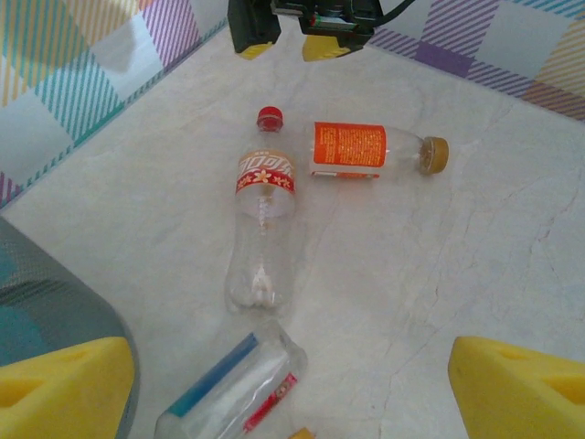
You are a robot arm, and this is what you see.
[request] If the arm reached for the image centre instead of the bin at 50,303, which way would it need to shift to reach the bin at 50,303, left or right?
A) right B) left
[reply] B)
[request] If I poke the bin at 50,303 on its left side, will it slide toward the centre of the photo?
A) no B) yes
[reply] B)
